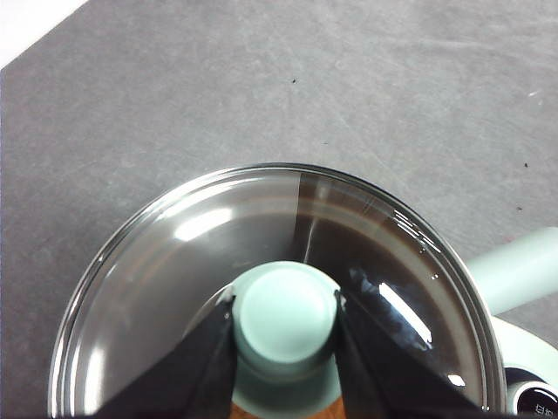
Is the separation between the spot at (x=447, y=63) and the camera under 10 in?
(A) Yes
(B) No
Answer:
(B) No
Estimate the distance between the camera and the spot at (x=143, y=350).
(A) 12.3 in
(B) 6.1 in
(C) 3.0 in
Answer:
(B) 6.1 in
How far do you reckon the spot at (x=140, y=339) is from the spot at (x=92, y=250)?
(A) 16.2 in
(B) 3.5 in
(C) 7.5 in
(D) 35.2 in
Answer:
(C) 7.5 in
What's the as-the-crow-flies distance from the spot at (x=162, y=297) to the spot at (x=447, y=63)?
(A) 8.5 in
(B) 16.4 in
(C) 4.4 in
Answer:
(B) 16.4 in
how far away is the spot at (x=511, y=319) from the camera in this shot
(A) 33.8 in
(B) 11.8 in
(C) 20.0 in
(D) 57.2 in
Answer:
(B) 11.8 in
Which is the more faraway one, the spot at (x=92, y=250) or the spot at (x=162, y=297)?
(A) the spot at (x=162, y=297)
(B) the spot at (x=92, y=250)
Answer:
(B) the spot at (x=92, y=250)
